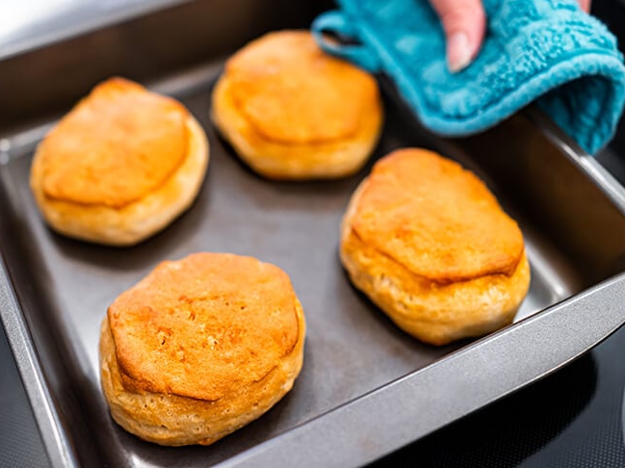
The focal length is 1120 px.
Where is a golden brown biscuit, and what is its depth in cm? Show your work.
Position in the image: (201, 348)
Opposite edges: (109, 405), (292, 290)
Apparent span = √((292 - 109)² + (405 - 290)²) = 216 px
Actual span ≈ 7.2 cm
Depth = focal length × actual span / apparent span = 1120 × 7.2 / 216 = 37.3 cm
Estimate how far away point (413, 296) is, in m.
0.389
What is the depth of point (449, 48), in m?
0.419
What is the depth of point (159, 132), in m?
0.434
